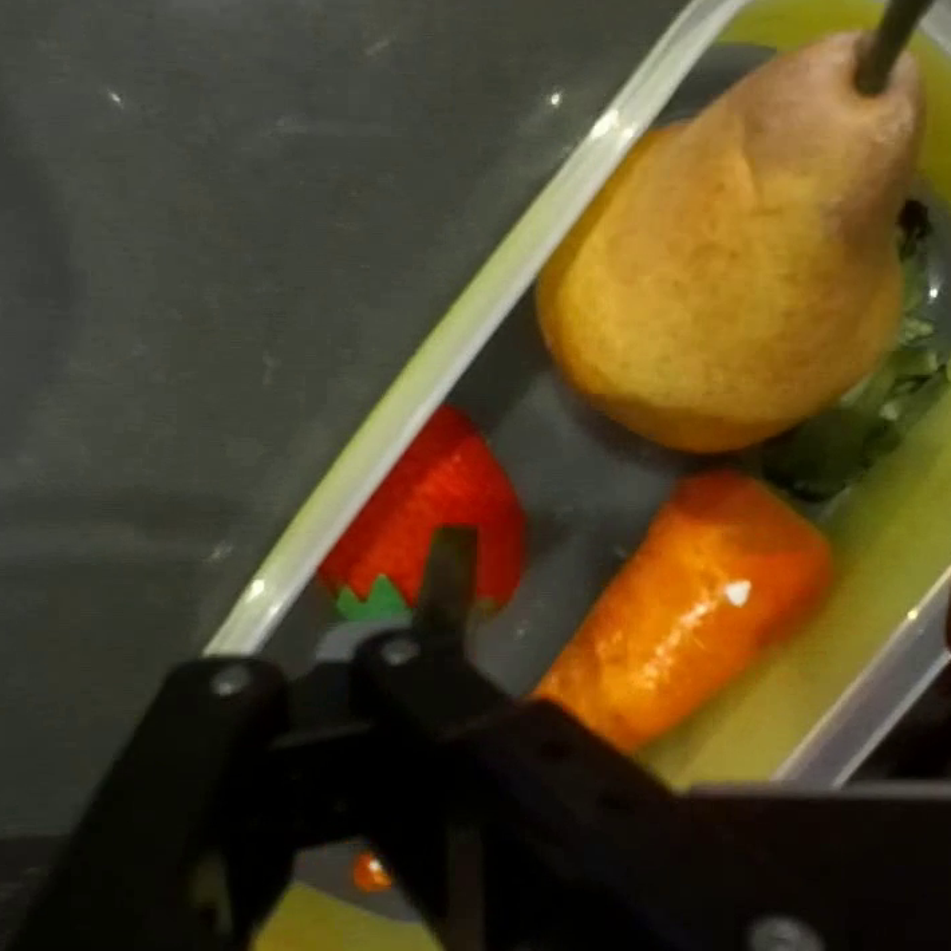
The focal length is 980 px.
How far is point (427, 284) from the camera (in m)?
0.22
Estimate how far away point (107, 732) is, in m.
0.24
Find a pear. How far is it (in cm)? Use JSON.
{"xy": [742, 267], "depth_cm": 15.7}
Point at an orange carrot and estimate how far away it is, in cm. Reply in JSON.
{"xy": [695, 588], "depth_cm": 20.9}
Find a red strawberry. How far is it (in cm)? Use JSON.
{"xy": [449, 497], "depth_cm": 21.5}
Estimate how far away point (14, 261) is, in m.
0.21
